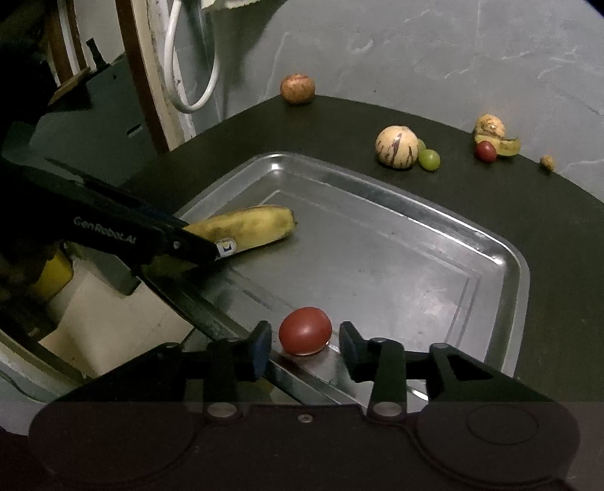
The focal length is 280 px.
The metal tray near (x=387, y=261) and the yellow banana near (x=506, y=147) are 34.2 cm apart.
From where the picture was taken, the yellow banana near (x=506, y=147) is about 35.8 cm away.
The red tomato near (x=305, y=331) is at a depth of 14.6 cm.
